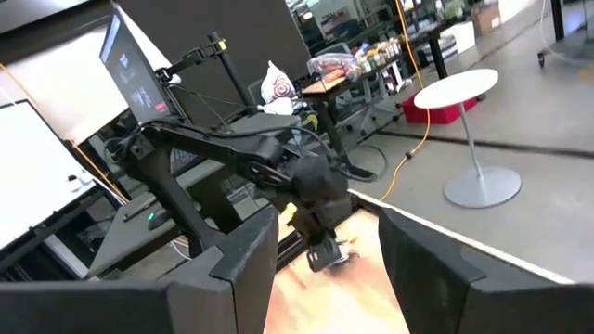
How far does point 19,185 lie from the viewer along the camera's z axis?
2.292 metres

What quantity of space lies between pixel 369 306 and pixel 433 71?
13.483 ft

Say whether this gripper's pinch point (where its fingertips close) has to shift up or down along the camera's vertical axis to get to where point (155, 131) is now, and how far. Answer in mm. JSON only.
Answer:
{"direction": "up", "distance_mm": 81}

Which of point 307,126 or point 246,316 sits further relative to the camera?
point 307,126

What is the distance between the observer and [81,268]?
276.2 centimetres

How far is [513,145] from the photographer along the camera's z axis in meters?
2.058

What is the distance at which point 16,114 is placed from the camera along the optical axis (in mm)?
2403

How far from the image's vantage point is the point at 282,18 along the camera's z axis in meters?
3.517

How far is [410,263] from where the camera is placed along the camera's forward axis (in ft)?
0.263

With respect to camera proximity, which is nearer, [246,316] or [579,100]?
[246,316]

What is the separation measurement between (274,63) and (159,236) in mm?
2998

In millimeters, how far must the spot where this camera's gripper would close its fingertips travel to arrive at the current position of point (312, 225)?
413

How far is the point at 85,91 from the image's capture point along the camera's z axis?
2.815m

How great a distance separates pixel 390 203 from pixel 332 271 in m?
1.585

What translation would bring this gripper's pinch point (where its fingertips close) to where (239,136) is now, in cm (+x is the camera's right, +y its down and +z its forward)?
(-11.4, -7.0, 38.7)

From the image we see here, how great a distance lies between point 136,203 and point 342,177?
110.9 centimetres

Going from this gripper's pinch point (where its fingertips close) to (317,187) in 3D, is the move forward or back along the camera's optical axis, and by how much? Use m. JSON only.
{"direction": "forward", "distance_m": 0.338}

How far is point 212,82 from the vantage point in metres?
3.140

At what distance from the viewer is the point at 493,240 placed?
1.474m

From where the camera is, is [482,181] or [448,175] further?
[448,175]

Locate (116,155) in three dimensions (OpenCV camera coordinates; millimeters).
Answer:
(-334, -23, 533)

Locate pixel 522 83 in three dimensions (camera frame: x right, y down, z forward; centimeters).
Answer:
(206.0, -78.7, 277.5)

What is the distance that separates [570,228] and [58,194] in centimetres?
349.9

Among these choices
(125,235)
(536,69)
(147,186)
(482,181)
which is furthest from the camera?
(536,69)

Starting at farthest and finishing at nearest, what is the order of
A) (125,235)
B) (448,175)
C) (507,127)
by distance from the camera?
(507,127) → (448,175) → (125,235)

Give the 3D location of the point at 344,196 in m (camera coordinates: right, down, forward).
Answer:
(0.066, 0.044, 0.470)

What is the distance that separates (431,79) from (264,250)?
13.693 feet
